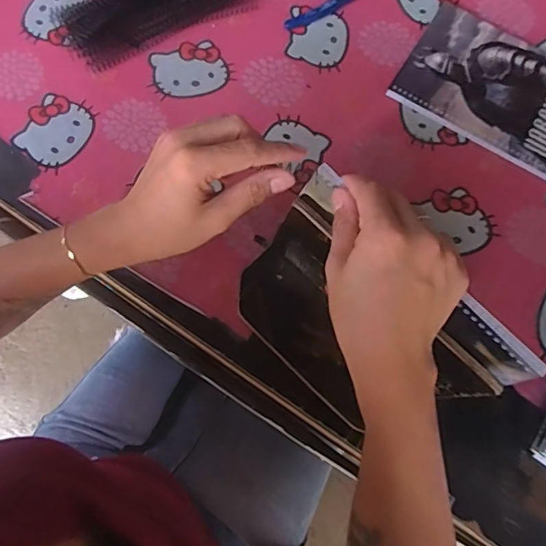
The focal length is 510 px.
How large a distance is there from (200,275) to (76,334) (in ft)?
3.220

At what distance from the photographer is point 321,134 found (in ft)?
1.848

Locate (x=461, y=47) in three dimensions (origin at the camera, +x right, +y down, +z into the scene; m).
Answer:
(0.214, -0.264, 0.613)

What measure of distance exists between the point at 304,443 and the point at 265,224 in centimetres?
21.7

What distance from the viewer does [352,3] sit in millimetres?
614

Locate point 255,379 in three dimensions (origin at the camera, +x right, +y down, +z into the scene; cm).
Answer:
(-2.0, 9.9, 49.1)

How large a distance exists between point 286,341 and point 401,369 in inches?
6.77

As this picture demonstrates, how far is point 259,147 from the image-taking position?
0.340 meters

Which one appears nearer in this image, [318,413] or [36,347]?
[318,413]

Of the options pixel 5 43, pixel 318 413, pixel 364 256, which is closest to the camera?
pixel 364 256

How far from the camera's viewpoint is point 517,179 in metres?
0.581

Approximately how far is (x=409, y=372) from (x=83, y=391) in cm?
47.9

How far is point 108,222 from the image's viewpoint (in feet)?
1.175

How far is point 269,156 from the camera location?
1.129ft

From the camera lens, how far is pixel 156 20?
56.2 cm

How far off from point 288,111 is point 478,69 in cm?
22.6

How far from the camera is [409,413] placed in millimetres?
341

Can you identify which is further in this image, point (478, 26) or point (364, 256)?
point (478, 26)

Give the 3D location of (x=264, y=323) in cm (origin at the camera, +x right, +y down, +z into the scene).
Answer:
(-1.1, 4.7, 49.4)

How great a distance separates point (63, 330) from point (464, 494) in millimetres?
1105

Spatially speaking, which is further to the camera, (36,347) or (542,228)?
(36,347)

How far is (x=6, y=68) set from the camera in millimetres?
530

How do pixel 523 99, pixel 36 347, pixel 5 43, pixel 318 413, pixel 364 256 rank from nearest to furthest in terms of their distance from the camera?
pixel 364 256
pixel 318 413
pixel 5 43
pixel 523 99
pixel 36 347
